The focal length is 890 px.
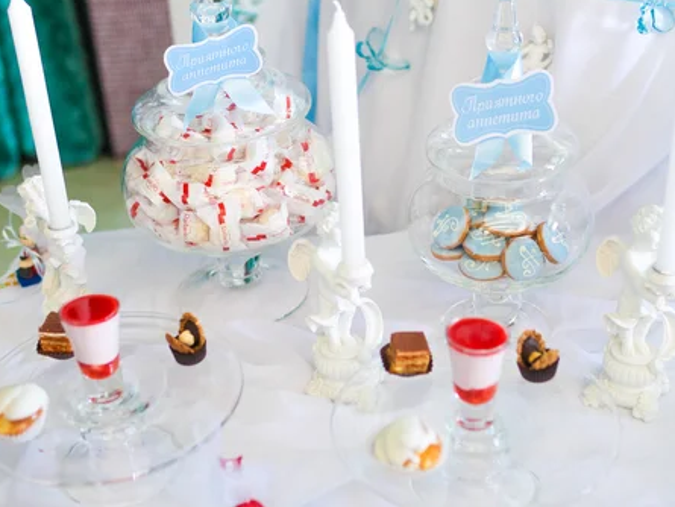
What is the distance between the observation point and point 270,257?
4.39 feet

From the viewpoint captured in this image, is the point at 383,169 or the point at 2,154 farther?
the point at 2,154

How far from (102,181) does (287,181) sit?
1.74 metres

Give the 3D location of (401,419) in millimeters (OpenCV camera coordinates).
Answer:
(59, 155, 831)

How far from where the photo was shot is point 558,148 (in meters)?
1.05

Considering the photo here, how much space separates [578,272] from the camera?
1244 mm

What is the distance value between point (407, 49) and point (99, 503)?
2.96ft

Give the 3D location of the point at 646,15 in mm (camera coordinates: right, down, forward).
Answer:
(383, -293, 1093)

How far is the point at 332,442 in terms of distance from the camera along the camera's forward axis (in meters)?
0.90

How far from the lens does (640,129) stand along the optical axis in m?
1.20

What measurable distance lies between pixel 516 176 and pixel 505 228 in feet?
0.20

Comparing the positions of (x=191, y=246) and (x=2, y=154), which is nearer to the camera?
(x=191, y=246)

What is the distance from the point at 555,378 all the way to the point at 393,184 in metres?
0.70

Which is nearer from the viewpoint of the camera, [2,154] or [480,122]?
[480,122]

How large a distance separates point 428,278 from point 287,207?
0.82ft

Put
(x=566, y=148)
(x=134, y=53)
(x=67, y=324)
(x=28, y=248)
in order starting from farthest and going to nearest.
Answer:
(x=134, y=53) → (x=28, y=248) → (x=566, y=148) → (x=67, y=324)

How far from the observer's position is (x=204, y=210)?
1078 mm

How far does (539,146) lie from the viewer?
106 cm

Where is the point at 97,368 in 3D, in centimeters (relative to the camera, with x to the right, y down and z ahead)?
(-23, 11, 86)

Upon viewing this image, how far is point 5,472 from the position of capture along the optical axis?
34.5 inches

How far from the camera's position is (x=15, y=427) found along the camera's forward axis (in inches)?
34.1

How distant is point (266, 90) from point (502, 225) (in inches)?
14.0

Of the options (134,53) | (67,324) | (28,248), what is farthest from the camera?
(134,53)
